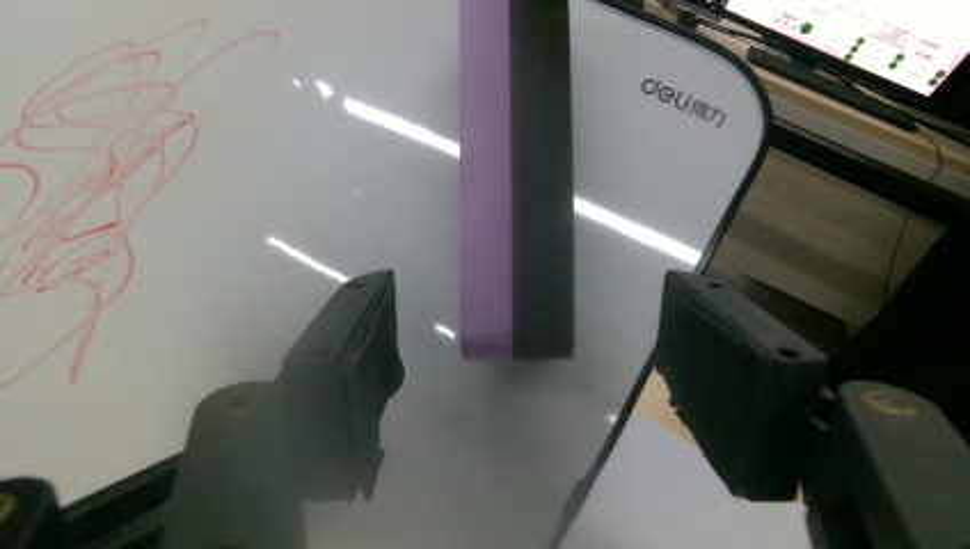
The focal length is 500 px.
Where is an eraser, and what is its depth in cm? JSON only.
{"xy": [515, 172], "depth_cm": 12.0}
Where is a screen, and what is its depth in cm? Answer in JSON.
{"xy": [870, 35], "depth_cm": 132.5}
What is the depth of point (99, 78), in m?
0.19
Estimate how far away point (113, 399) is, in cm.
18.1
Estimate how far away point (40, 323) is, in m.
0.19
